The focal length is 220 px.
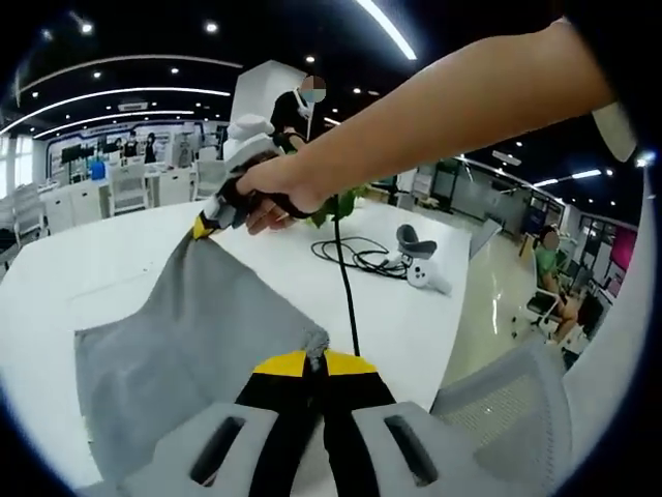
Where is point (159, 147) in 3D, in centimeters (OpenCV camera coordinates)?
(-416.8, -259.6, 386.2)

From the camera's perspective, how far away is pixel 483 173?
481.9 cm

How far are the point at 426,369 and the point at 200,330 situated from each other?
0.350m

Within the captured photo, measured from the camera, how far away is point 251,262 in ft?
1.721

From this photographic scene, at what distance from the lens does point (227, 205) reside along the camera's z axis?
0.265 meters

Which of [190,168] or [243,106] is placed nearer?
[190,168]

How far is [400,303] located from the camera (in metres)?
0.468

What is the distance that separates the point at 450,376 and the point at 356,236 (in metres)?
1.275

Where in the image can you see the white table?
(93, 269)

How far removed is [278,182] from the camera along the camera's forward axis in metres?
0.225

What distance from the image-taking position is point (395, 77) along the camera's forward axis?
113.55 inches

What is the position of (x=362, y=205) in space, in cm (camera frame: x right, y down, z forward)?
(25.0, -31.1, 146.4)

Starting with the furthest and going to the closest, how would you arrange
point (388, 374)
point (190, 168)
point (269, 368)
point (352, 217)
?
1. point (190, 168)
2. point (352, 217)
3. point (388, 374)
4. point (269, 368)

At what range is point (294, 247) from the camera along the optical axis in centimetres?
64.8

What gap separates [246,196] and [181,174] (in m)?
2.577

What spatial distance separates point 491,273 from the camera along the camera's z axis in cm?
295.0

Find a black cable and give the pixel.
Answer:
[340,256]

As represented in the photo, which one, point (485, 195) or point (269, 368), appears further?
point (485, 195)

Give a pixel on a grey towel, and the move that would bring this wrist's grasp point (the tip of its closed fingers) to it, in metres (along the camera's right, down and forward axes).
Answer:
(197,331), offset (-0.174, 0.060, 0.124)

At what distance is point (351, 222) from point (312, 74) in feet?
12.443
